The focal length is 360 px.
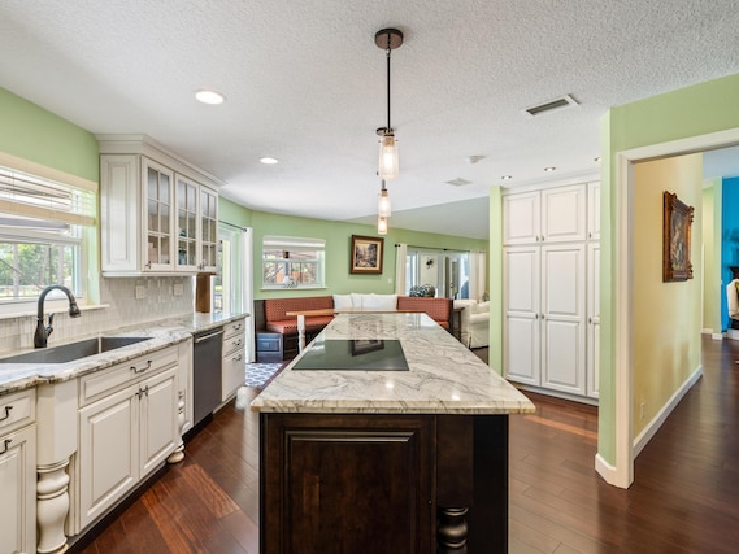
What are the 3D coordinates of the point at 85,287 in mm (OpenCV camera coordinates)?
(-2006, 73, 2585)

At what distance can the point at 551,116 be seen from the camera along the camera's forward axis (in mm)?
2212

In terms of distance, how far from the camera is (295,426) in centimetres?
117

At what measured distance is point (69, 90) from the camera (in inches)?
77.6

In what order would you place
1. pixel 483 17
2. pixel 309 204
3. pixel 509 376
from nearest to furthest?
pixel 483 17
pixel 509 376
pixel 309 204

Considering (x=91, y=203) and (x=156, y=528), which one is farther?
(x=91, y=203)

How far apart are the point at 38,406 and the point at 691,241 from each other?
5.62 meters

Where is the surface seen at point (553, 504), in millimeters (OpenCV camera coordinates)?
(1036, 1272, 1981)

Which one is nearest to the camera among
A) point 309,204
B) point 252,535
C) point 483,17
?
point 483,17

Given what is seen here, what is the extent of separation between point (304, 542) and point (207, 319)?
2610 millimetres

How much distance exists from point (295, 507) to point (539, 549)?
1.27 m

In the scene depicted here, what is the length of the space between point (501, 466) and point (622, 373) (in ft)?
4.43

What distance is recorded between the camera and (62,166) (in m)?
2.36

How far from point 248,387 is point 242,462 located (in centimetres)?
171

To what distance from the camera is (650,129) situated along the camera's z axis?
1999 mm

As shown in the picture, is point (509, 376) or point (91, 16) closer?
point (91, 16)

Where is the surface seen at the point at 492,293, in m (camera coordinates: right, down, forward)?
(1.42, 0.19, 4.07)

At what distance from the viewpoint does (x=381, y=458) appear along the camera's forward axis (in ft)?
3.82

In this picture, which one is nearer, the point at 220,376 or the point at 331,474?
the point at 331,474

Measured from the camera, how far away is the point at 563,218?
358cm

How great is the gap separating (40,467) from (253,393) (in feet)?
7.83

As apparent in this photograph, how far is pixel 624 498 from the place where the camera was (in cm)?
202

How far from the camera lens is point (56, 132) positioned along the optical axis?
2314 millimetres
